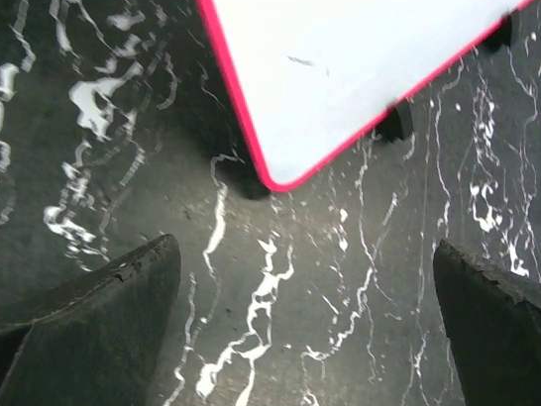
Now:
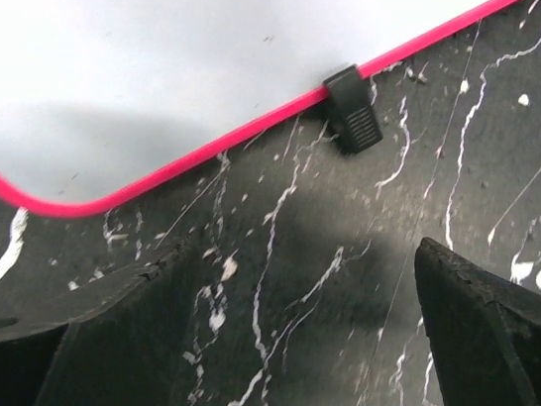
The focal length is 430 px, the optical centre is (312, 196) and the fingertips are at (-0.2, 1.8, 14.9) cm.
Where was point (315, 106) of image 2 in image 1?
[386, 118]
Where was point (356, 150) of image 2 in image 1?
[397, 139]
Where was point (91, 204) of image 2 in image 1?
[294, 183]
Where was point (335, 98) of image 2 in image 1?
[400, 113]
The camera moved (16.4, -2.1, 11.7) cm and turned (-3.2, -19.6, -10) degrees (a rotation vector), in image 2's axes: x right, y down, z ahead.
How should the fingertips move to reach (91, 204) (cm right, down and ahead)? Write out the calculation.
Match in image 1: (294, 183)
Lens distortion: small
With the camera's turn undone = (294, 183) rotated by (3.2, 19.6, 10) degrees = (450, 168)
Disparity in x = 450 - 91 = 359 px
Pixels from centre = 450 - 312 = 138 px
Depth = (focal length · move right - pixels from centre · move ahead) / disparity = (430 · 16.4 - 138 · 11.7) / 359 = (7052 - 1614.6) / 359 = 5437.4 / 359 = 15.1 cm
Right of the camera = (x - centre x) · depth / focal length = (91 - 312) · 15.1 / 430 = -7.8 cm
Down from the camera = (y - centre y) · depth / focal length = (204 - 196) · 15.1 / 430 = 0.3 cm
From the fingertips = (right, down, depth) - fingertips = (-7.8, 0.3, 15.1) - (-0.2, 1.8, 14.9) = (-7.6, -1.5, 0.2) cm
Between the fingers? no
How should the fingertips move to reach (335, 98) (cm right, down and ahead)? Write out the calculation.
Match in image 1: (400, 113)
Lens distortion: small
With the camera's turn undone = (400, 113) rotated by (3.2, 19.6, 10) degrees = (592, 107)
Disparity in x = 592 - 335 = 257 px
Pixels from centre = 592 - 312 = 280 px
Depth = (focal length · move right - pixels from centre · move ahead) / disparity = (430 · 16.4 - 280 · 11.7) / 257 = (7052 - 3276) / 257 = 3776 / 257 = 14.7 cm
Right of the camera = (x - centre x) · depth / focal length = (335 - 312) · 14.7 / 430 = 0.8 cm
Down from the camera = (y - centre y) · depth / focal length = (98 - 196) · 14.7 / 430 = -3.4 cm
From the fingertips = (right, down, depth) - fingertips = (0.8, -3.4, 14.7) - (-0.2, 1.8, 14.9) = (1.0, -5.2, -0.2) cm
Between the fingers? no
